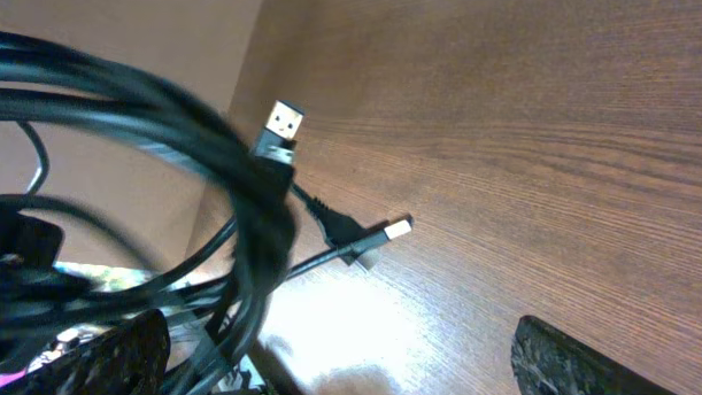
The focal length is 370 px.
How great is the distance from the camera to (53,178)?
2.268ft

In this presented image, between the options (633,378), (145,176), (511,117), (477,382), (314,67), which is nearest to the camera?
(633,378)

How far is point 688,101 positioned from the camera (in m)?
0.22

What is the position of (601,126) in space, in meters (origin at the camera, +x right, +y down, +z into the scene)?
(0.171, -0.048, 0.256)

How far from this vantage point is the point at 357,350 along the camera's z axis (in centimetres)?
38.5

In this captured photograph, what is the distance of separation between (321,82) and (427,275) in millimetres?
352

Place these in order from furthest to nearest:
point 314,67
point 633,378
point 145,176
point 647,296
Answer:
point 145,176
point 314,67
point 647,296
point 633,378

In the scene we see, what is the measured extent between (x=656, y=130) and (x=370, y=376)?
0.30 meters

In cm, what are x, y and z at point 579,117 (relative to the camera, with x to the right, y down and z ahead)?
(16.3, -5.7, 26.8)

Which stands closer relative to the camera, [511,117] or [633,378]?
[633,378]

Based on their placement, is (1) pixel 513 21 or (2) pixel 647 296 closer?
(2) pixel 647 296

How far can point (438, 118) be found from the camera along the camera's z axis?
37.1 cm

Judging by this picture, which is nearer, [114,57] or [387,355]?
[387,355]

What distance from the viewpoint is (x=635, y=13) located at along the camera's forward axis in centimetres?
25.6

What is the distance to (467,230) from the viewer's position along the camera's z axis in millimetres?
318

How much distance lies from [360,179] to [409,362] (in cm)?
20.4

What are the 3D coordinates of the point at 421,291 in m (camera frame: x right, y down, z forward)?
(0.064, 0.085, 0.341)

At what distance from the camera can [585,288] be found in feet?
0.80

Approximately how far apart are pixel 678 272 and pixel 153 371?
10.24 inches

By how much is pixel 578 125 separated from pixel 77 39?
807 mm

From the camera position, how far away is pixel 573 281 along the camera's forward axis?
0.25 metres

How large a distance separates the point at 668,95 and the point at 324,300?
36.2cm

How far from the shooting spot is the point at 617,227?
23.6cm
